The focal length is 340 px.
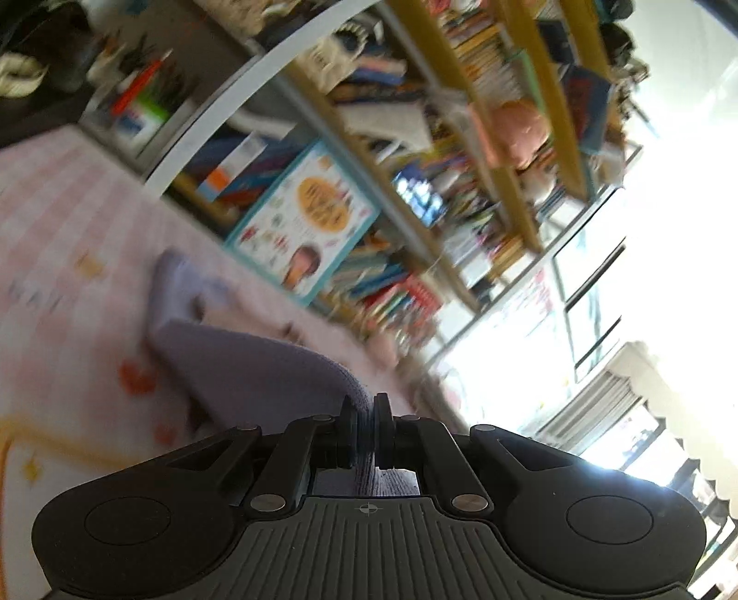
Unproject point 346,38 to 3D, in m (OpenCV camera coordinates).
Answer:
(-0.046, -0.533, 0.495)

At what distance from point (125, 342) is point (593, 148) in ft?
3.810

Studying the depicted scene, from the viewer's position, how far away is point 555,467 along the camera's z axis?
70mm

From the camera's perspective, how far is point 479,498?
0.201ft

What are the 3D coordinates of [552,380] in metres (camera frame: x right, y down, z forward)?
(1.547, 0.524, 2.606)

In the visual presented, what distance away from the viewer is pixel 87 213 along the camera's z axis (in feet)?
0.908

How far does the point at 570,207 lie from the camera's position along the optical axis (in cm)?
108.6

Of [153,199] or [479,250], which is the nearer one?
[153,199]

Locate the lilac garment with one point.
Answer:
(249, 369)

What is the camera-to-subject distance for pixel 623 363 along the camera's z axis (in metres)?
3.047

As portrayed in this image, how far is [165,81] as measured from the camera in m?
0.505

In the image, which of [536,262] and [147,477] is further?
[536,262]

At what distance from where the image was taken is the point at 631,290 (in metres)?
2.318

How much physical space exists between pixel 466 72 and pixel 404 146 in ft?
0.767

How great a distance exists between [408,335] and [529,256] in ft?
1.670

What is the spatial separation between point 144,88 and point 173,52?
129 millimetres

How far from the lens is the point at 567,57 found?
578 millimetres

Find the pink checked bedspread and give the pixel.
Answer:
[69,222]

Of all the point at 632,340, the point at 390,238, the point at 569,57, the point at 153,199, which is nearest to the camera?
the point at 153,199
